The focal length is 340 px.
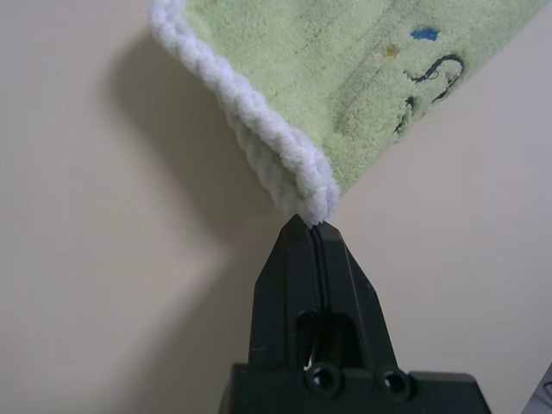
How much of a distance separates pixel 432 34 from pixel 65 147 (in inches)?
5.79

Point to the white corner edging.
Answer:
(302, 185)

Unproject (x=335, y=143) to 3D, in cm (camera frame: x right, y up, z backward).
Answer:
(1.9, 2.1, -11.0)

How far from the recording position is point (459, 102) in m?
0.158

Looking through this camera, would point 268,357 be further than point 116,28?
No

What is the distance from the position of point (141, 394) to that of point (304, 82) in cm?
12.9

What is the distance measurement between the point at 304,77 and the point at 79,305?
0.385ft

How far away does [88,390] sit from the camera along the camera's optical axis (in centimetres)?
12.6

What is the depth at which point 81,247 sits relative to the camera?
12.8cm

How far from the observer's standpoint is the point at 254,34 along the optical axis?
0.121 metres

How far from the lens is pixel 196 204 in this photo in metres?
0.135

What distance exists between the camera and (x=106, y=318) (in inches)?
5.04

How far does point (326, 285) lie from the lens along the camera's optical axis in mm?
85

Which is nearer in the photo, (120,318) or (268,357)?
(268,357)

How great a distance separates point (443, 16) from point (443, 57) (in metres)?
0.019

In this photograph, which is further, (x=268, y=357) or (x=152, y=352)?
(x=152, y=352)

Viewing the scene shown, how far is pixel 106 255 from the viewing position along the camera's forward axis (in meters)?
0.129

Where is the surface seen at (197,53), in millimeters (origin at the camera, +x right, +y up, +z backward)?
(-23, 46, -101)

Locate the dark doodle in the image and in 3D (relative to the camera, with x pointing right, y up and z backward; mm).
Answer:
(427, 78), at (53, 46, -120)
